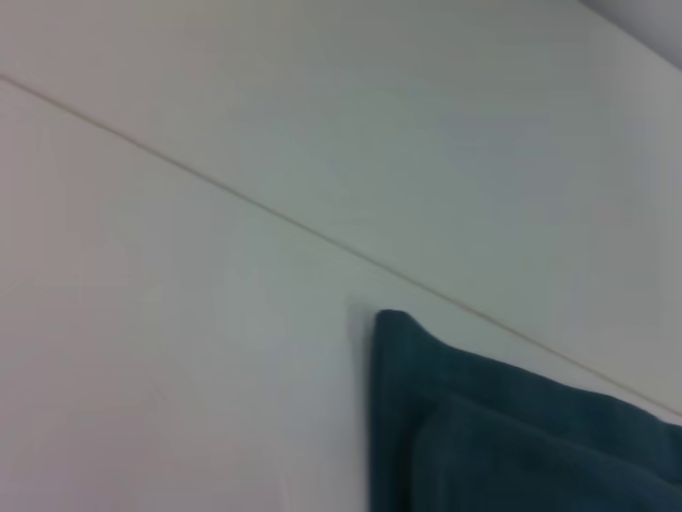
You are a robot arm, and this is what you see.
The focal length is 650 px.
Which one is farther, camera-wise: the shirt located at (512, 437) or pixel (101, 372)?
shirt located at (512, 437)
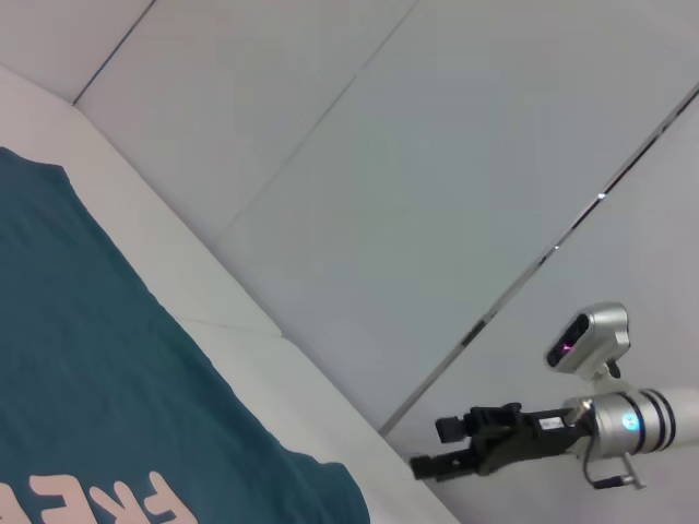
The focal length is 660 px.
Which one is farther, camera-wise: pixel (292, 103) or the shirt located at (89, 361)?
pixel (292, 103)
